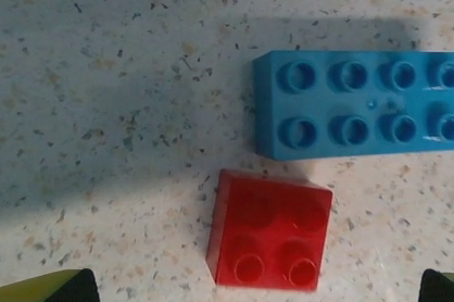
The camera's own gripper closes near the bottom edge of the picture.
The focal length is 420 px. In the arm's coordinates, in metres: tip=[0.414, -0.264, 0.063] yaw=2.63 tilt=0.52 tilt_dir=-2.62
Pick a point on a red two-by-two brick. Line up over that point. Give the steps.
Red two-by-two brick: at (269, 227)
Where the gripper would land: (232, 256)
Gap right in the image ≈ 0.011 m
Gap up in the image ≈ 0.007 m
Image right, in the arm's axes = (cos(yaw), sin(yaw)) = (cos(2.63), sin(2.63)) = (-0.872, 0.490)
Image up, in the arm's axes = (-sin(yaw), cos(yaw)) = (-0.490, -0.872)
Move = gap right × image right + gap up × image up = 0.011 × (-0.872, 0.490) + 0.007 × (-0.490, -0.872) = (-0.013, -0.001) m
Goal = tip + move = (0.414, -0.264) + (-0.013, -0.001) = (0.401, -0.265) m
Distance to move = √((-0.013)² + (-0.001)²) = 0.013 m
Lined up already (within 0.02 m)? 0.013 < 0.02, so yes
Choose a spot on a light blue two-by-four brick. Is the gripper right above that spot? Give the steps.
Light blue two-by-four brick: at (356, 104)
Where the gripper would land: (232, 256)
Gap right in the image ≈ 0.037 m
Gap up in the image ≈ 0.042 m
Image right, in the arm's axes = (cos(yaw), sin(yaw)) = (cos(2.63), sin(2.63)) = (-0.872, 0.490)
Image up, in the arm's axes = (-sin(yaw), cos(yaw)) = (-0.490, -0.872)
Move = gap right × image right + gap up × image up = 0.037 × (-0.872, 0.490) + 0.042 × (-0.490, -0.872) = (-0.053, -0.018) m
Goal = tip + move = (0.414, -0.264) + (-0.053, -0.018) = (0.361, -0.282) m
Distance to move = √((-0.053)² + (-0.018)²) = 0.056 m
Lined up (within 0.02 m)? 0.056 ≥ 0.02, so no
